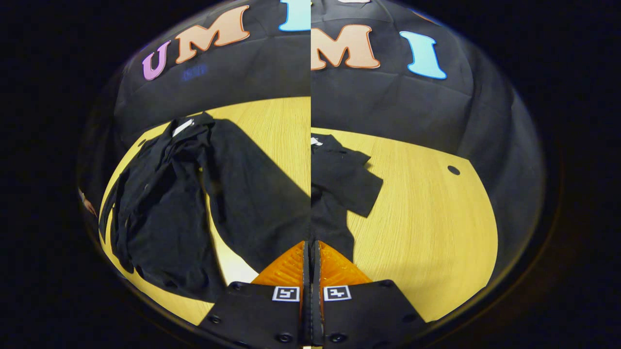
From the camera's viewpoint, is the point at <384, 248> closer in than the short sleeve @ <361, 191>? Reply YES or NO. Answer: YES.
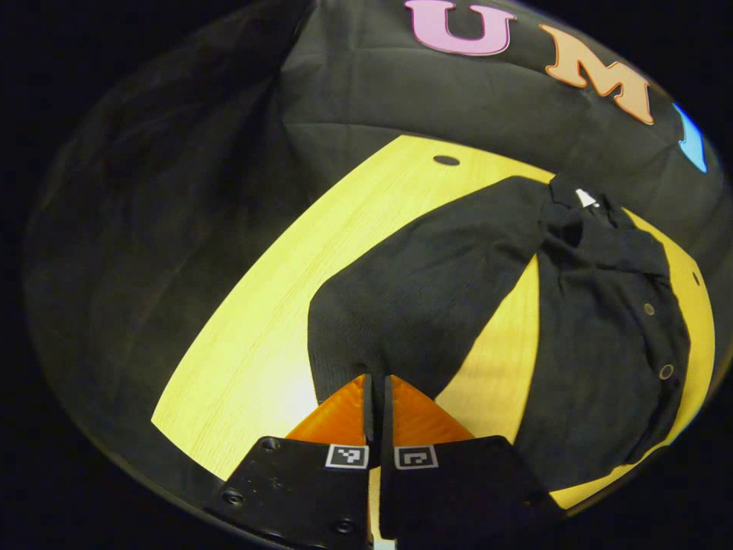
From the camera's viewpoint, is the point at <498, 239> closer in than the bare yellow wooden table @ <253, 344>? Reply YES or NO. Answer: NO.
